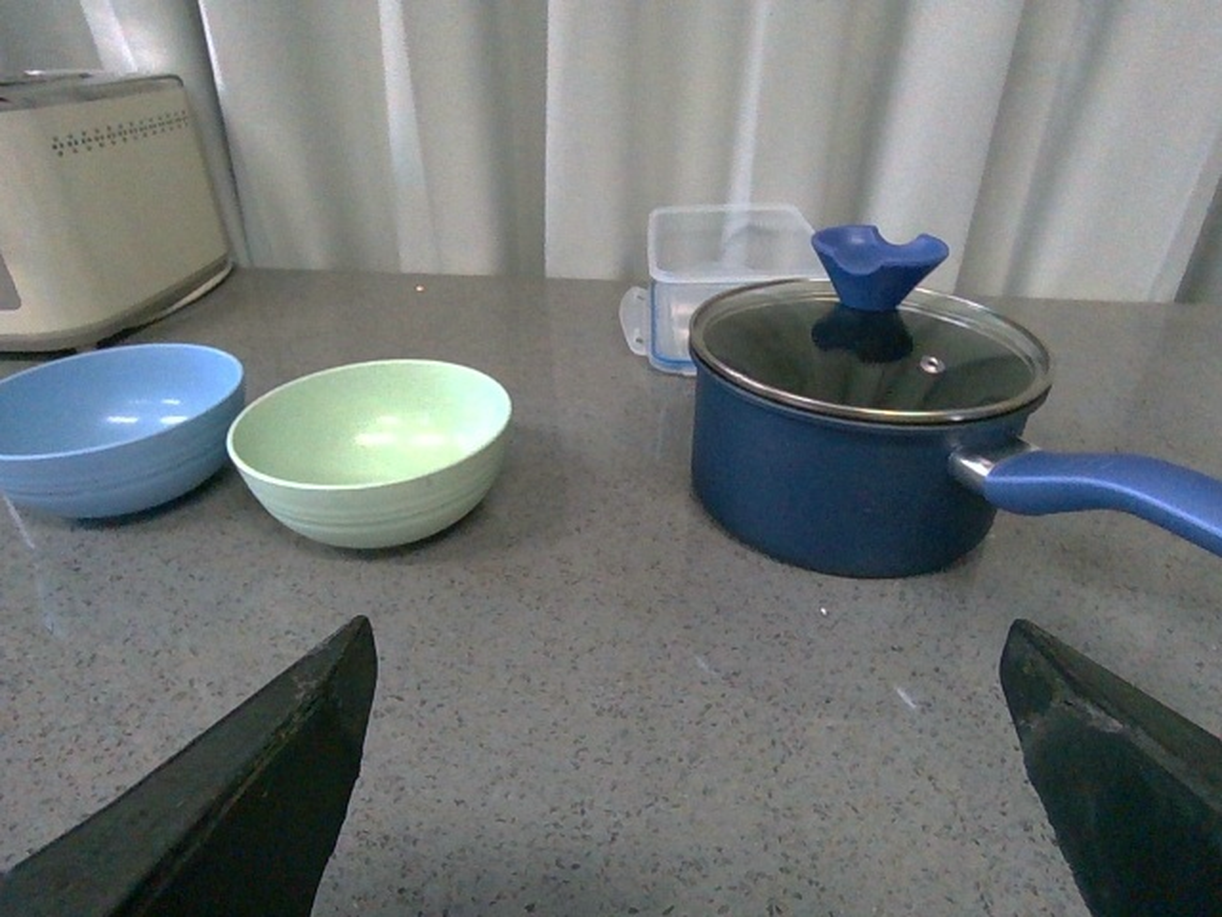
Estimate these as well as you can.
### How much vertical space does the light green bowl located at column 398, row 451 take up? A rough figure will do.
0.06 meters

